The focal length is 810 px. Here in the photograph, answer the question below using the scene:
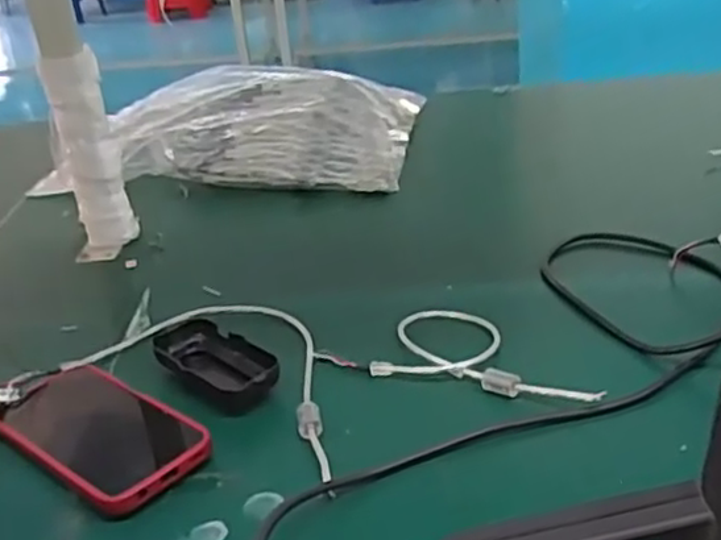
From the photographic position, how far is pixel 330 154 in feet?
3.08

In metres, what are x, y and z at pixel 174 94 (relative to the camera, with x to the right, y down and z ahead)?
(-0.268, -0.254, 1.180)

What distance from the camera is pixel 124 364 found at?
645mm

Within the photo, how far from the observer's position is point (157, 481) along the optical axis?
50.5cm

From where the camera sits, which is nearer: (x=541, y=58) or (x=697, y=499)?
(x=697, y=499)

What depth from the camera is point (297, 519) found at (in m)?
0.48

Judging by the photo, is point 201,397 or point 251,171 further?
point 251,171

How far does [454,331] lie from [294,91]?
526 millimetres

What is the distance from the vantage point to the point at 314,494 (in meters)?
0.50

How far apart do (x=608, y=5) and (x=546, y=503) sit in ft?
5.15

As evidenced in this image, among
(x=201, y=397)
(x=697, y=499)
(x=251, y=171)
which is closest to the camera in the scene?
(x=697, y=499)

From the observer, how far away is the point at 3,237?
887 mm

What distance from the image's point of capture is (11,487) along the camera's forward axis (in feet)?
1.75

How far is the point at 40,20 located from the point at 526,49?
167.3cm

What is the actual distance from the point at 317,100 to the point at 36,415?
555 mm

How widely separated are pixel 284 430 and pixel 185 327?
5.61 inches

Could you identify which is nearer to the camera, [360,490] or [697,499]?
[697,499]

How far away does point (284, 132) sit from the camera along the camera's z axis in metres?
0.97

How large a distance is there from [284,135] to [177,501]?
55.0 centimetres

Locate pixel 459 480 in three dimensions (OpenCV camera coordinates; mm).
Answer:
(63, 133, 508)

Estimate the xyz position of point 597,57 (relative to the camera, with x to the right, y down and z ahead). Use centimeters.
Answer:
(55.3, -49.7, 186.1)

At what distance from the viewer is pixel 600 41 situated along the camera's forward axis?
1842 mm

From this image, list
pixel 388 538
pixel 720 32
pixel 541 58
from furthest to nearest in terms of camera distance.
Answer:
pixel 541 58
pixel 720 32
pixel 388 538
